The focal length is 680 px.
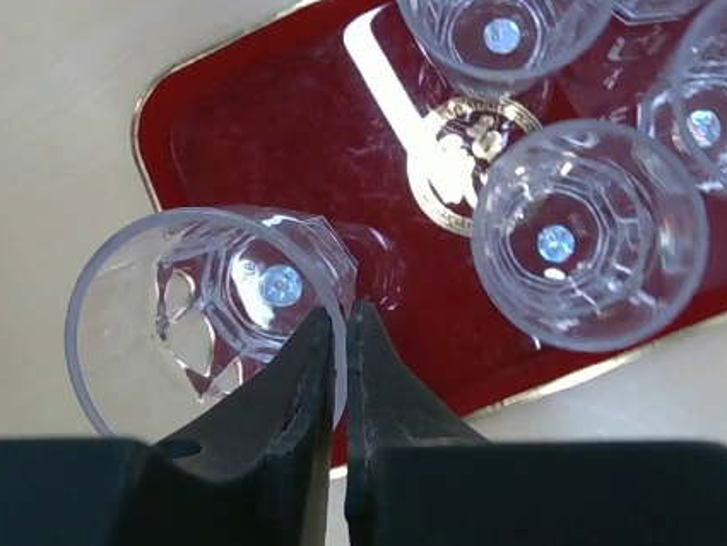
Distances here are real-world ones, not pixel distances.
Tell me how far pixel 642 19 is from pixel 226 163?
0.546 ft

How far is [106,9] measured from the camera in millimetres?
280

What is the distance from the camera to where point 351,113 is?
0.860ft

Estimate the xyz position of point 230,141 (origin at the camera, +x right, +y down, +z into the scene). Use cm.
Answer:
(-5.4, -5.3, 27.0)

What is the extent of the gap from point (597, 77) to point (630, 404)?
12.2 centimetres

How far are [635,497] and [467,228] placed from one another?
0.747 ft

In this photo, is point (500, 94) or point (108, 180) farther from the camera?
point (108, 180)

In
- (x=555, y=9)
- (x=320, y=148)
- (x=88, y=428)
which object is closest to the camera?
(x=555, y=9)

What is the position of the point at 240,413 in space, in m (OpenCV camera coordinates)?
(-0.016, 0.018, 0.089)

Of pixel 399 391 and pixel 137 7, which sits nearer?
pixel 399 391

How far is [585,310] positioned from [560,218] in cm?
3.5

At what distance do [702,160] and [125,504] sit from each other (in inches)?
9.09

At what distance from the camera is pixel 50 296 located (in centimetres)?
28.7

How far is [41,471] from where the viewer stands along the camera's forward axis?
0.03 m

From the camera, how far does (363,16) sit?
0.26 m

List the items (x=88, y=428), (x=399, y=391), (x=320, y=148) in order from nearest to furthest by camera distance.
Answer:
(x=399, y=391)
(x=320, y=148)
(x=88, y=428)

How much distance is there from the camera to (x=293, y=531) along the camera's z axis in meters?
0.07

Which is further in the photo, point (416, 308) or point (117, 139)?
point (117, 139)

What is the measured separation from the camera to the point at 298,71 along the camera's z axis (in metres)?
0.26

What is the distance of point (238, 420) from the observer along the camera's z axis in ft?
0.28

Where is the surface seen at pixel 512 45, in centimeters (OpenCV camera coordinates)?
(5.5, -8.5, 24.6)

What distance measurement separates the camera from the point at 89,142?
0.28 m

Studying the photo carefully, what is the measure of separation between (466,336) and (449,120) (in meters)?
0.08
